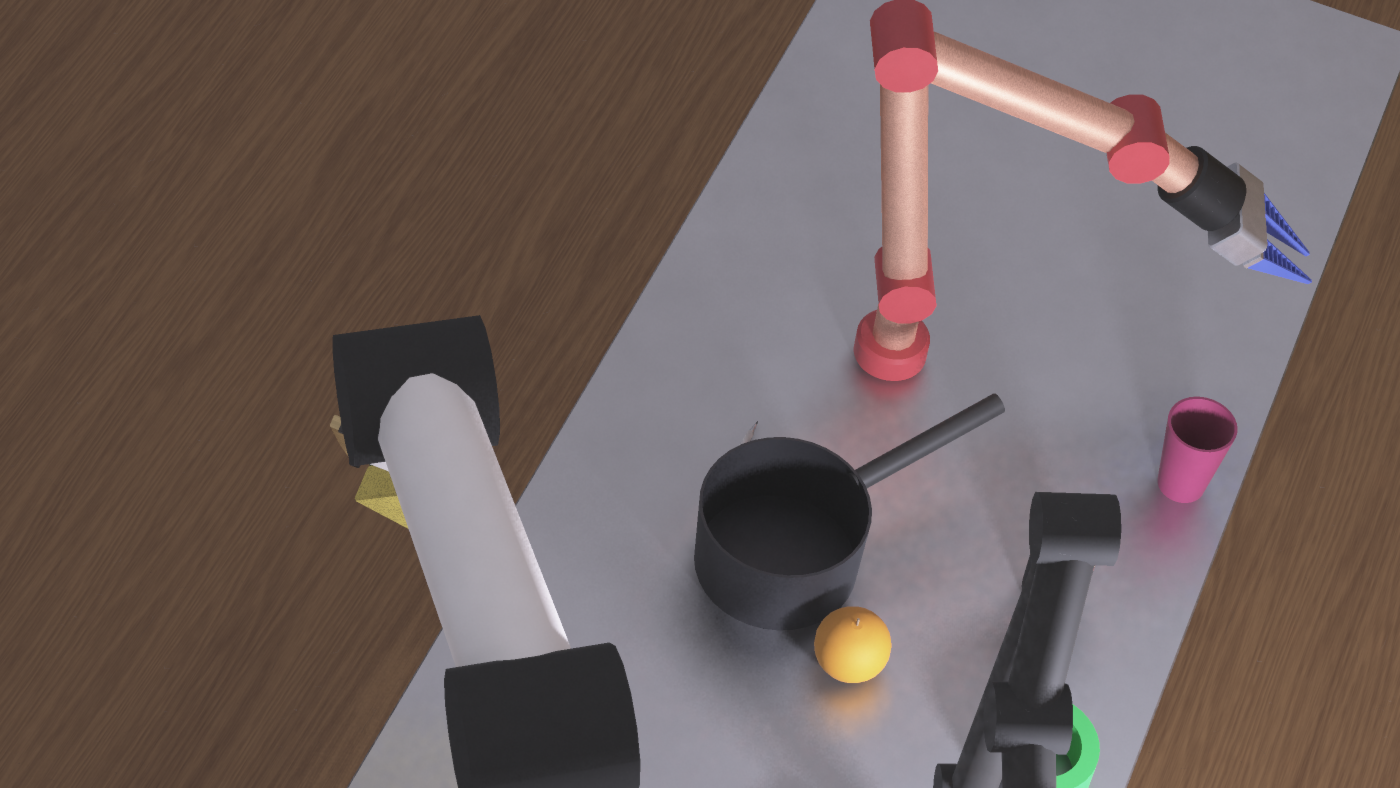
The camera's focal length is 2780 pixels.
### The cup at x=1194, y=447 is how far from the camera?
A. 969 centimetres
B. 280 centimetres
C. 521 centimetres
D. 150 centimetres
B.

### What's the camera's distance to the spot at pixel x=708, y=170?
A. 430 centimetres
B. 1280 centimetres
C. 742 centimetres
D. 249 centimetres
A.

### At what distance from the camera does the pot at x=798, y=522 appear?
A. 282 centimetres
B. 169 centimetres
A.

